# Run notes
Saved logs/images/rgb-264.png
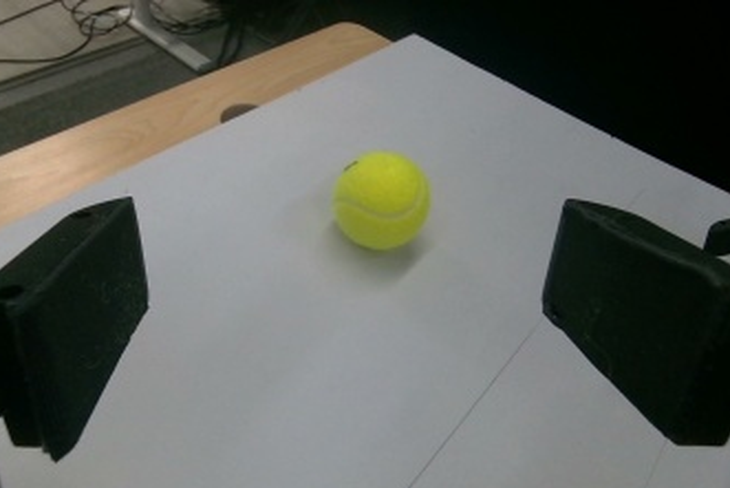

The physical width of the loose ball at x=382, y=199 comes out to 6.1 centimetres.
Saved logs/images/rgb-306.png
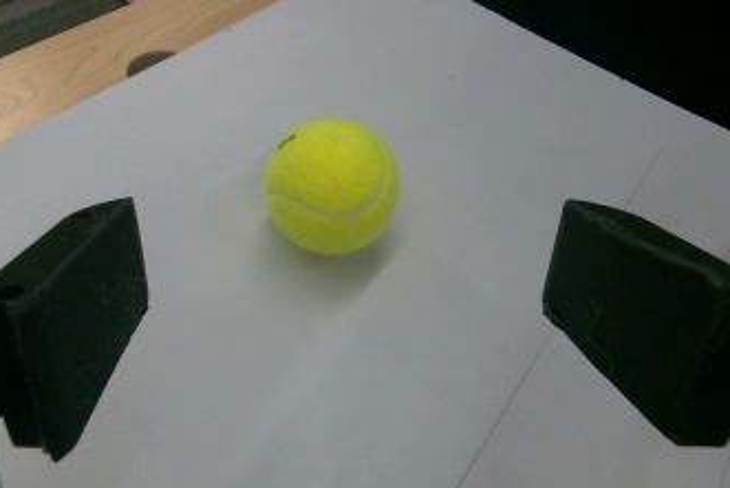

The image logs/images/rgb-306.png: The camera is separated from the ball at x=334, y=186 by 20.7 centimetres.
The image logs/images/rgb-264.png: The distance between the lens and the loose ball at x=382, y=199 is 29.8 centimetres.
